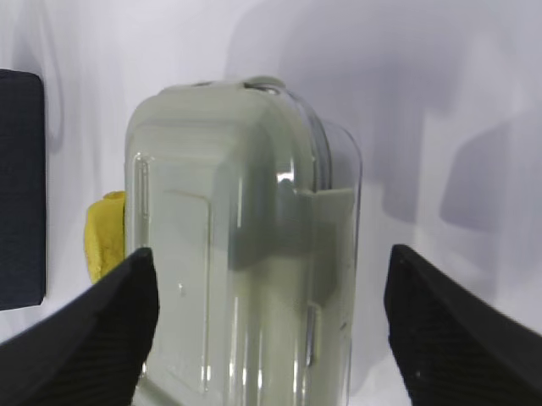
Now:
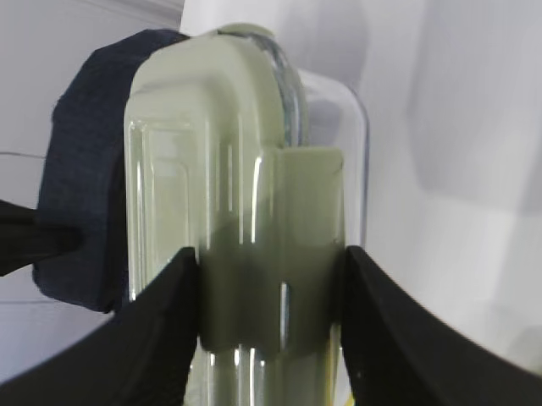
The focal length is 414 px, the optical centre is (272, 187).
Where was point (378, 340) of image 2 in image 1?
on the gripper
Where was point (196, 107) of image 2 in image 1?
moved
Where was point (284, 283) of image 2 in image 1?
moved
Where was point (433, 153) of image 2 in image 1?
[78, 83]
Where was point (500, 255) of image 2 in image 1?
[110, 137]
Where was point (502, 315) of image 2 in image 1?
[117, 175]
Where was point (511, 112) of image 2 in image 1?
[98, 42]
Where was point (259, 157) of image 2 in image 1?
moved
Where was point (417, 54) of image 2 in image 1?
[61, 14]
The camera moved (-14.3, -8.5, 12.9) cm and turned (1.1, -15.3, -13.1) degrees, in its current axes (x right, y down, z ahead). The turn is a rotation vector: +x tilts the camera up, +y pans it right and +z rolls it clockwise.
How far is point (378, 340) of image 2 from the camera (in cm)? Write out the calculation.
In image 1: it moves with the camera, so can't triangulate
Estimated depth ≈ 8.2 cm
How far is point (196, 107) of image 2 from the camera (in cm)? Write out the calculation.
In image 1: it moved, so can't triangulate
Estimated depth ≈ 10.1 cm
